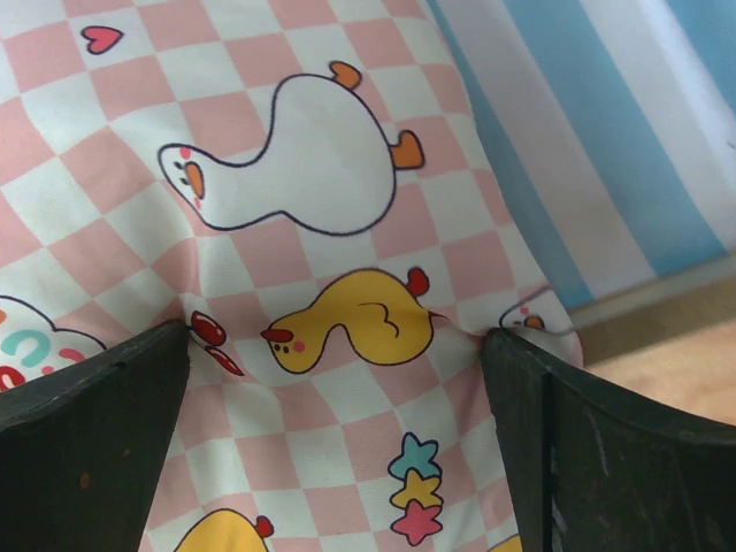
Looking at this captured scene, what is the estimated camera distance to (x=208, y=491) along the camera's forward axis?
5.35 inches

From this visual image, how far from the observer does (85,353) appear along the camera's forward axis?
119 mm

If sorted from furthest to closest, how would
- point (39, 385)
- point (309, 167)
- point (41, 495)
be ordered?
1. point (309, 167)
2. point (39, 385)
3. point (41, 495)

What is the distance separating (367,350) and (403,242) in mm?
29

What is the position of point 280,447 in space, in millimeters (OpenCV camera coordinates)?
(-24, 46, 132)

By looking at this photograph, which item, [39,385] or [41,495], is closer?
[41,495]

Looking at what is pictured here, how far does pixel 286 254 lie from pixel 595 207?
0.357 feet

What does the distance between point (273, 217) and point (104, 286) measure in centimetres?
4.4

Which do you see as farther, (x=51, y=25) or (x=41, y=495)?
(x=51, y=25)

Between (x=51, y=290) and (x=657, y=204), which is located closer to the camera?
(x=51, y=290)

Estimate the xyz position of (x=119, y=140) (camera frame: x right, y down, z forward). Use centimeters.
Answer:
(-5.8, -3.2, 11.3)

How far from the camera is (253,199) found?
0.116 meters

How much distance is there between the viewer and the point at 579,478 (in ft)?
0.278

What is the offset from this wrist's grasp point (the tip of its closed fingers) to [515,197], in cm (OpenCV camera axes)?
(6.3, -4.5, 2.8)

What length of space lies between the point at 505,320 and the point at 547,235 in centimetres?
5.9

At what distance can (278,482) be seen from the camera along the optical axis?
0.437 ft

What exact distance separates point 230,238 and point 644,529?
9.6cm

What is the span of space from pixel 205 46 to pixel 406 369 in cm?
9.4

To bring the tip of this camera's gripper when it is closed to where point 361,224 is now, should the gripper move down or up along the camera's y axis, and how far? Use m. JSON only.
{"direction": "up", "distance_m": 0.030}

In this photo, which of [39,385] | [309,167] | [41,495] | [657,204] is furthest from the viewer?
[657,204]

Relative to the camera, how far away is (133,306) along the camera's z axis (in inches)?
4.69

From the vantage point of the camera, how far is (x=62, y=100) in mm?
112

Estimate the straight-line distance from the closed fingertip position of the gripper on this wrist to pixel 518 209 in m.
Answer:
0.080

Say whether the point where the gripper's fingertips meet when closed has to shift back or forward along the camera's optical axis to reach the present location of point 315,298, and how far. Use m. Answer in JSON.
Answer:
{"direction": "back", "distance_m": 0.027}

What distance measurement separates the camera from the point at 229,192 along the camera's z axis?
4.52 inches

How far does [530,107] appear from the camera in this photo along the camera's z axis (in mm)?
172

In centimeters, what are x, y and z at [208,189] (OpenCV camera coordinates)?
(-3.7, -2.0, 11.4)
